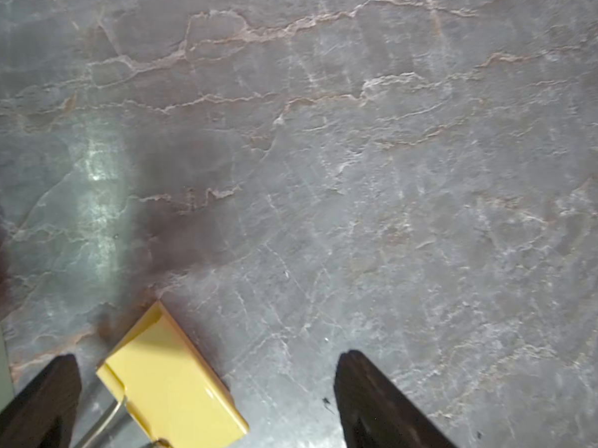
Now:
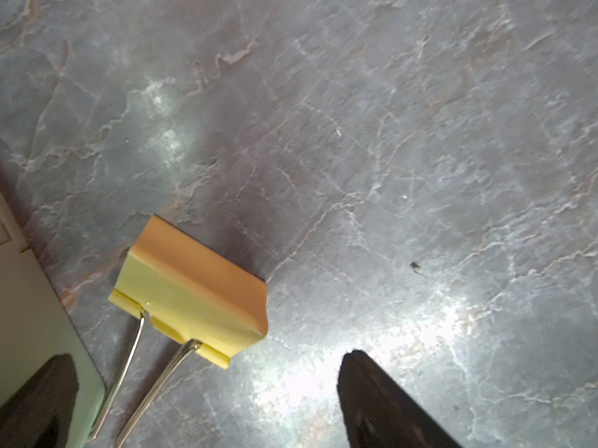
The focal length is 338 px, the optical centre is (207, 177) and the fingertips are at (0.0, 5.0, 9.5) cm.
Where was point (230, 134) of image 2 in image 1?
[204, 253]
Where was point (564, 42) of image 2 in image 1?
[440, 249]
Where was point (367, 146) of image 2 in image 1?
[305, 291]
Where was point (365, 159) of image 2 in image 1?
[302, 300]
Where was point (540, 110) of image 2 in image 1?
[423, 294]
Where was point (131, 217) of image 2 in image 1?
[99, 305]
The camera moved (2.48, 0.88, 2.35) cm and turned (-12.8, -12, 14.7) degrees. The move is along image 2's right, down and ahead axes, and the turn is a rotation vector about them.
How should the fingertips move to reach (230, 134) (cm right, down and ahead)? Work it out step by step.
Match in image 1: (204, 253)
Lens distortion: small
Corrected for the turn = (204, 253) rotated by (12.8, 12, -14.7) degrees = (284, 167)
Disparity in x = 284 - 230 = 54 px
Pixels from centre = 284 - 207 = 77 px
Depth = (focal length * move right - pixels from centre * move ahead) / disparity = (338 * 2.48 - 77 * 2.35) / 54 = (838.24 - 180.95) / 54 = 657.29 / 54 = 12.2 cm
Right of the camera = (x - centre x) * depth / focal length = (230 - 207) * 12.2 / 338 = 0.8 cm
Down from the camera = (y - centre y) * depth / focal length = (134 - 177) * 12.2 / 338 = -1.6 cm
Offset = (right, down, depth) - fingertips = (0.8, -1.6, 12.2) - (0.0, 5.0, 9.5) = (0.8, -6.6, 2.7) cm
Between the fingers? no
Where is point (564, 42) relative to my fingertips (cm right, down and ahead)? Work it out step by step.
Match in image 1: (440, 249)
Lens distortion: small, but non-square pixels can throw off triangulation
Depth ~ 12.0 cm
Right of the camera ~ 12.7 cm
Down from the camera ~ -4.5 cm
Offset = (right, down, depth) - fingertips = (12.7, -4.5, 12.0) - (0.0, 5.0, 9.5) = (12.7, -9.5, 2.5) cm
Between the fingers? no
